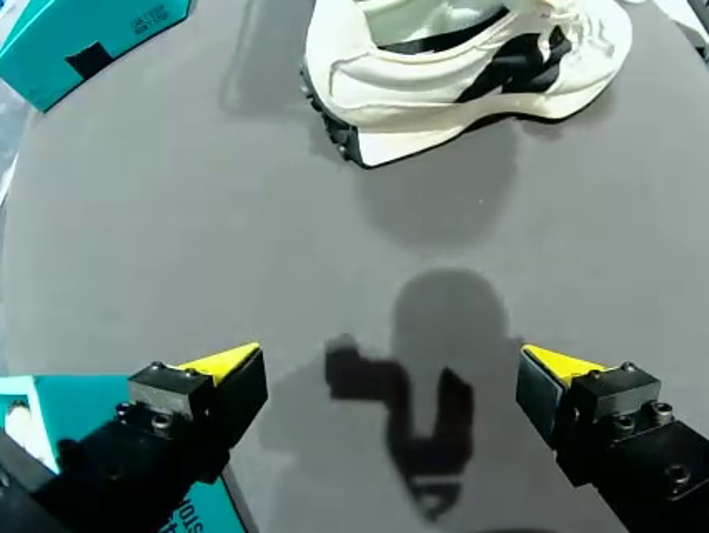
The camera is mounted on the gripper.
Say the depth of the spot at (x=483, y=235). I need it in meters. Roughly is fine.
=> approximately 0.22 meters
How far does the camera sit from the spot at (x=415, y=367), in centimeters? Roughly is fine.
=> approximately 22 centimeters
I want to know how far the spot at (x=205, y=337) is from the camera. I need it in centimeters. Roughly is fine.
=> approximately 24 centimeters
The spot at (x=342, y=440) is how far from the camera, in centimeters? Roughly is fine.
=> approximately 22 centimeters
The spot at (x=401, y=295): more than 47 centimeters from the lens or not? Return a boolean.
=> false
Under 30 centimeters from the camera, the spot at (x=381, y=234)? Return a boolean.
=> true
